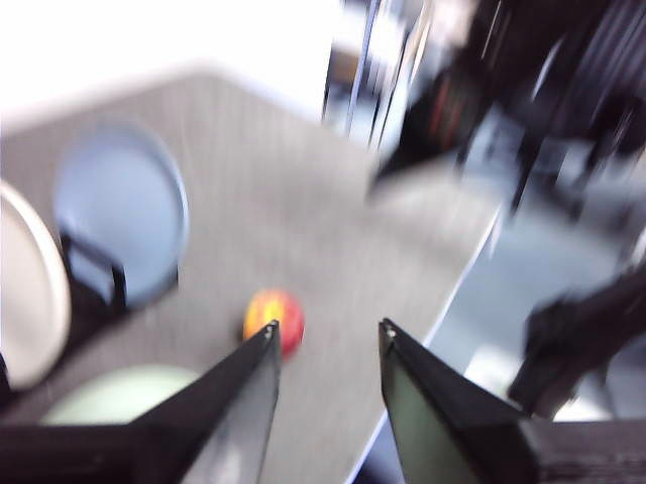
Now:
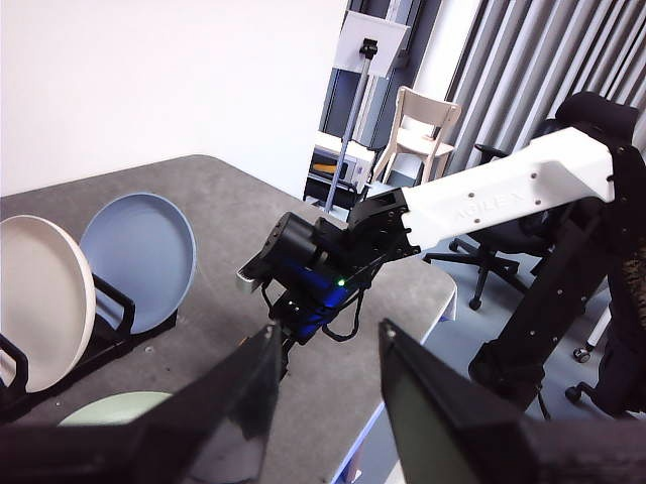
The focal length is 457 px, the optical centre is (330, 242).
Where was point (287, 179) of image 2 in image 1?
[301, 96]
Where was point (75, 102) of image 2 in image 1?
[41, 24]
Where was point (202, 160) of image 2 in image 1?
[200, 83]
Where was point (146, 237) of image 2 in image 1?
[132, 186]
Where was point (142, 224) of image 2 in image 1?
[125, 170]
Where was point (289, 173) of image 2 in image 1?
[305, 87]
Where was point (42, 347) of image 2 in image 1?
[21, 326]
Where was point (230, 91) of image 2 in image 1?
out of view
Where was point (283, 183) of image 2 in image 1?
[296, 102]
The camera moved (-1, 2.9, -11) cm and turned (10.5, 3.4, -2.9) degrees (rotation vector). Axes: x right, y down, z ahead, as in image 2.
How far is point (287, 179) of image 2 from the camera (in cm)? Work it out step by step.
Same point in image 1: (301, 96)
Lens distortion: small
Corrected for the turn = (301, 96) rotated by (-10.5, -3.4, 2.9) degrees = (280, 182)
Parallax in x = 280 − 287 = -7 px, too small to triangulate
Depth ≈ 163.9 cm
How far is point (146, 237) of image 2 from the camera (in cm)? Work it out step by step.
Same point in image 1: (132, 186)
Lens distortion: small
Corrected for the turn = (132, 186) rotated by (-10.5, -3.4, 2.9) degrees = (102, 259)
Parallax in x = 102 − 146 = -44 px
Pixels from centre = 102 − 330 = -228 px
Depth = (focal length × move right − pixels from centre × move ahead) / parallax = (457 × (-1) − (-228) × (-11)) / (-44) = (-457 − 2508) / (-44) = -2965 / (-44) = 67.4 cm
